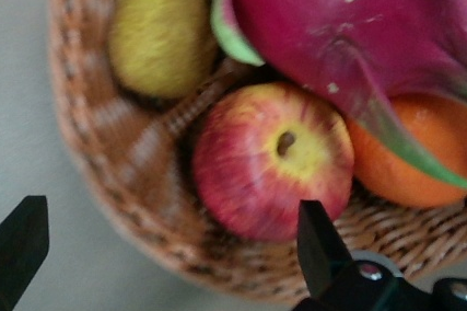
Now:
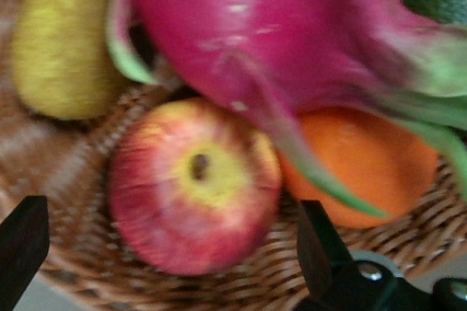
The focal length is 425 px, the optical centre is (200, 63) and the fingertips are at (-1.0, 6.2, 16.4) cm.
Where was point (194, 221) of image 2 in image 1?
[283, 191]
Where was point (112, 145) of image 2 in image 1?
[183, 124]
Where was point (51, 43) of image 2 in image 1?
[157, 25]
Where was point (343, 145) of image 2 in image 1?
[418, 128]
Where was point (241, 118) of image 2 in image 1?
[323, 101]
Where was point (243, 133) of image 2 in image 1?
[324, 114]
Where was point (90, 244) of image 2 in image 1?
[174, 212]
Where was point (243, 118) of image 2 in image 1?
[326, 101]
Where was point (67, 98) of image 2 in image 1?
[165, 76]
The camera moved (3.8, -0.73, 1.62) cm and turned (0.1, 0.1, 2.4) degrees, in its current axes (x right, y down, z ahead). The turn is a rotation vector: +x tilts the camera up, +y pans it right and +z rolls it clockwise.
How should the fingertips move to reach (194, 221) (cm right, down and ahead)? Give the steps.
In image 1: (283, 191)
Lens distortion: small
With the camera's turn undone = (283, 191) rotated by (-0.1, -0.1, -2.4) degrees = (288, 188)
Disparity in x = 288 - 194 = 94 px
Pixels from centre = 288 - 200 = 88 px
Depth = (focal length * move right - pixels from centre * move ahead) / disparity = (425 * 3.8 - 88 * 1.62) / 94 = (1615 - 142.56) / 94 = 1472.44 / 94 = 15.7 cm
Right of the camera = (x - centre x) * depth / focal length = (194 - 200) * 15.7 / 425 = -0.2 cm
Down from the camera = (y - centre y) * depth / focal length = (221 - 63) * 15.7 / 425 = 5.8 cm
From the fingertips = (right, down, depth) - fingertips = (-0.2, 5.8, 15.7) - (-1.0, 6.2, 16.4) = (0.8, -0.4, -0.7) cm
Between the fingers? yes
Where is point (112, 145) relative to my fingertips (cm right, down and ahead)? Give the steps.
In image 1: (183, 124)
Lens distortion: small
With the camera's turn undone = (183, 124) rotated by (-0.1, -0.1, -2.4) degrees = (185, 125)
Disparity in x = 185 - 112 = 73 px
Pixels from centre = 185 - 200 = -15 px
Depth = (focal length * move right - pixels from centre * move ahead) / disparity = (425 * 3.8 - (-15) * 1.62) / 73 = (1615 - (-24.3)) / 73 = 1639.3 / 73 = 22.5 cm
Right of the camera = (x - centre x) * depth / focal length = (112 - 200) * 22.5 / 425 = -4.7 cm
Down from the camera = (y - centre y) * depth / focal length = (145 - 63) * 22.5 / 425 = 4.3 cm
From the fingertips = (right, down, depth) - fingertips = (-4.7, 4.3, 22.5) - (-1.0, 6.2, 16.4) = (-3.7, -1.9, 6.1) cm
Between the fingers? no
